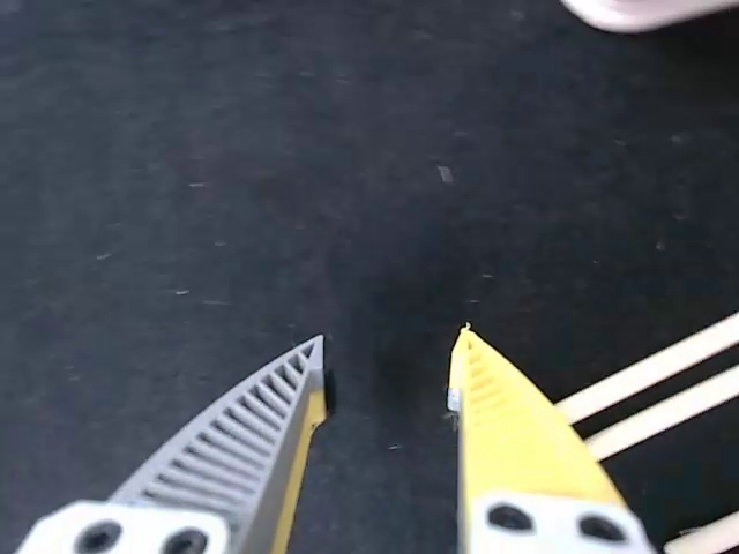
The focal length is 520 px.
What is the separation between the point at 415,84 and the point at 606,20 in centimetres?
5.0

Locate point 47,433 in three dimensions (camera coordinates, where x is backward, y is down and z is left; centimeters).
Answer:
(-15.5, 4.6, 9.5)

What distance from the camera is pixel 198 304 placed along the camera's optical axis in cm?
14.8

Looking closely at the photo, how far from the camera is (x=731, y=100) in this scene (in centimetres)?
13.2

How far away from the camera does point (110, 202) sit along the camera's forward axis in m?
0.151

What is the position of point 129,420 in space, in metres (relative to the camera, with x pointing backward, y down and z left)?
(-0.151, 0.041, 0.069)

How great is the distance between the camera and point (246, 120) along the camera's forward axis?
146 millimetres

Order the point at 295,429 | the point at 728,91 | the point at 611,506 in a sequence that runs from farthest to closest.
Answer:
the point at 728,91 > the point at 295,429 > the point at 611,506

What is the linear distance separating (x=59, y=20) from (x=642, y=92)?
16.5 cm

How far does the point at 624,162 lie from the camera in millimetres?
135

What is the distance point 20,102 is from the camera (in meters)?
0.155

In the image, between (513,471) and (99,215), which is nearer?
(513,471)

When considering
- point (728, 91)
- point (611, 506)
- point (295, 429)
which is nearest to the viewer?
point (611, 506)

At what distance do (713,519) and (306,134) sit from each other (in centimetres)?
14.7

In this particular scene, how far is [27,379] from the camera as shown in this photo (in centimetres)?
15.5

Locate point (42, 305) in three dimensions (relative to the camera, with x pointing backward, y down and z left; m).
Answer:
(-0.154, 0.008, 0.096)

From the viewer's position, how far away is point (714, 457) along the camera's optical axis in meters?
0.133

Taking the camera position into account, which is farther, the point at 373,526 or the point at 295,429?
the point at 373,526

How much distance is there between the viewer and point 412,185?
141mm

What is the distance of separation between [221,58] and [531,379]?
0.403 ft

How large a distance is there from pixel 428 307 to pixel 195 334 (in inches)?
2.61

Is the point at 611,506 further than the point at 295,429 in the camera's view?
No

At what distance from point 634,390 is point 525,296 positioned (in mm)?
36
